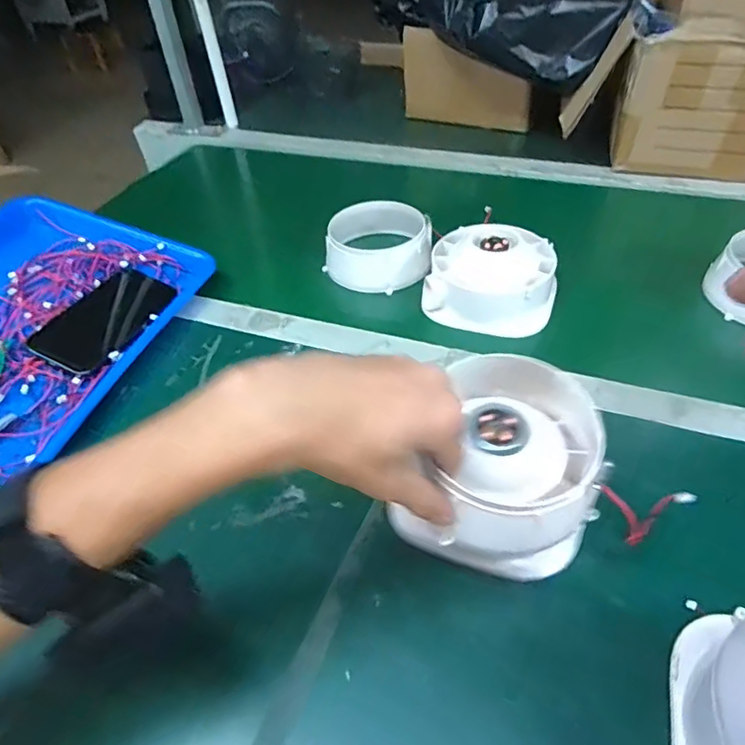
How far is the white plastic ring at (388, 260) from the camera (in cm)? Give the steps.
Opposite edges: (325, 247), (432, 247)
Real span ≈ 12.7 cm
Apparent span = 432 - 325 = 107 px
Focal length ≈ 540 px
Distance from the camera = focal length · real span / apparent span = 540 · 12.7 / 107 = 64.1 cm
